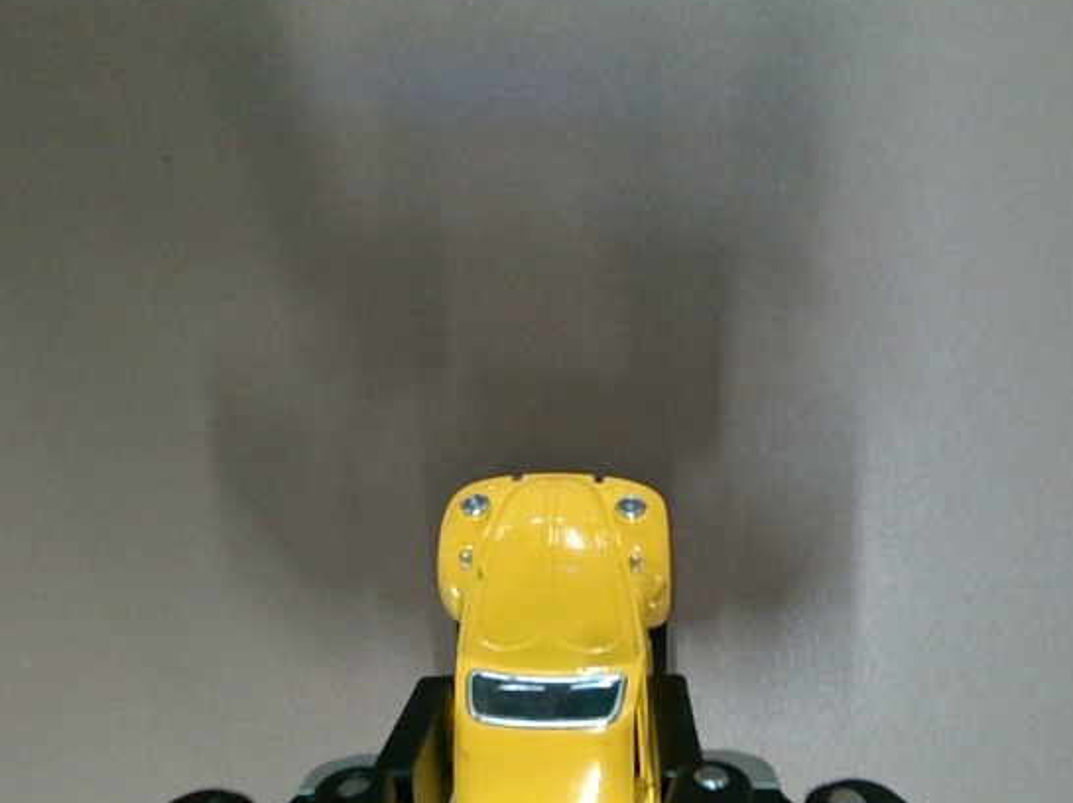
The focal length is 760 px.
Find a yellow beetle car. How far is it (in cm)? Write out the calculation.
Pixel: (552, 559)
Endpoints: (455, 688), (646, 688)
Size in the image = 646 - 455 = 191 px
Real size ≈ 3.4 cm
Distance = focal length · real size / size in the image = 760 · 3.4 / 191 = 13.5 cm
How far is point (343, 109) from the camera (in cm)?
15.9
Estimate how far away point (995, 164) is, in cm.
15.0
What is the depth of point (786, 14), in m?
0.149
